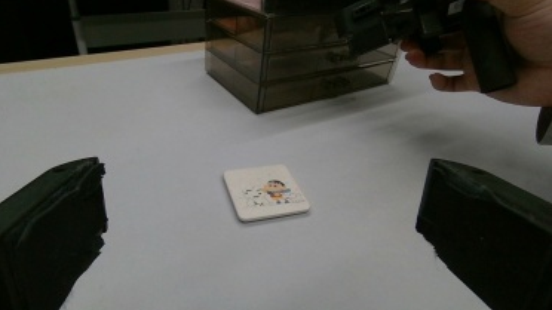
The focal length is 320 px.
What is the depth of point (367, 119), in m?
0.377
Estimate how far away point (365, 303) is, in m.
0.193
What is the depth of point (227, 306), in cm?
18.5
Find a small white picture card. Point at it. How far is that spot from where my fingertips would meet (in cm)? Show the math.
Where the fingertips would meet: pixel (267, 187), depth ≈ 11.4 cm
Small white picture card: pixel (264, 192), depth ≈ 25.7 cm
Ahead = object depth − fingertip depth = 25.7 − 11.4 = 14.3 cm
Right of the fingertips ≈ 1.0 cm
Down from the fingertips ≈ 1.3 cm
Total distance = √(ahead² + right² + down²) = √(14.3² + 1.0² + 1.3²) = 14.4 cm
